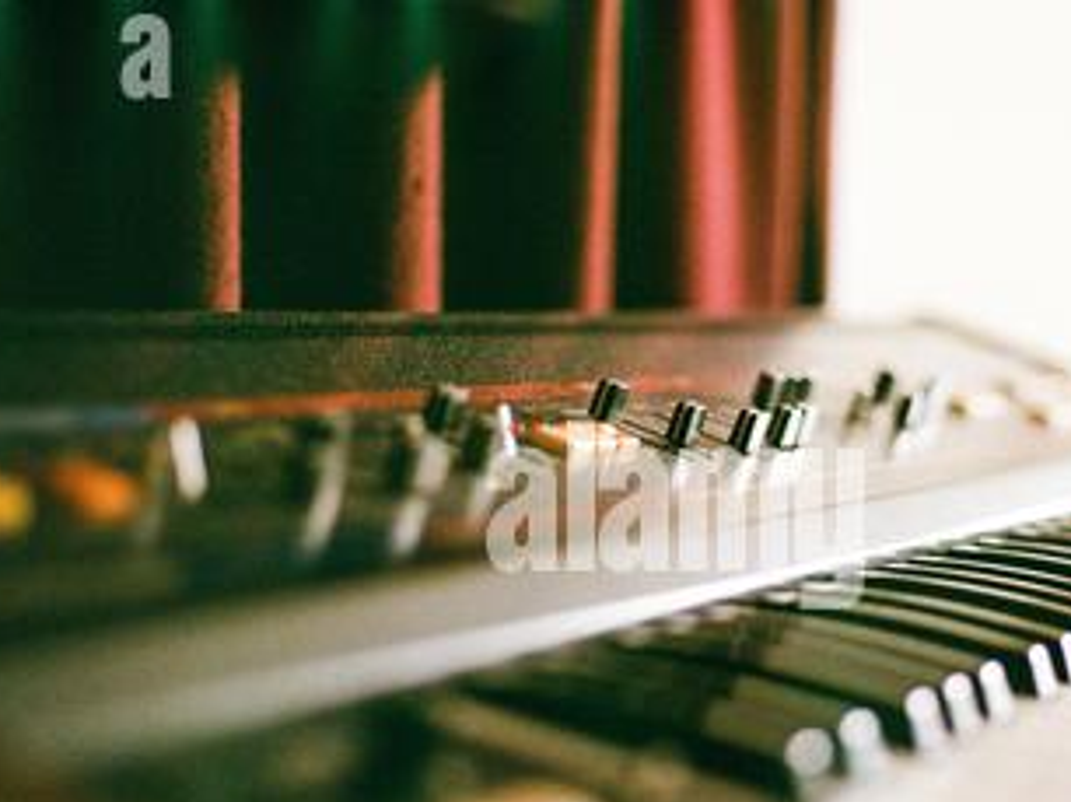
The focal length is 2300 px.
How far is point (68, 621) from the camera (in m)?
0.385
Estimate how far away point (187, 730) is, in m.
0.378
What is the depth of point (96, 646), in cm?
38.3
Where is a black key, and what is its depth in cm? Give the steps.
Pixel: (677, 712)
Endpoints: (470, 677), (834, 754)
Size in the image = √((834 - 470)² + (754 - 677)²) = 372 px
Real size ≈ 7.0 cm
Depth = focal length × real size / size in the image = 2300 × 7.0 / 372 = 43.3 cm
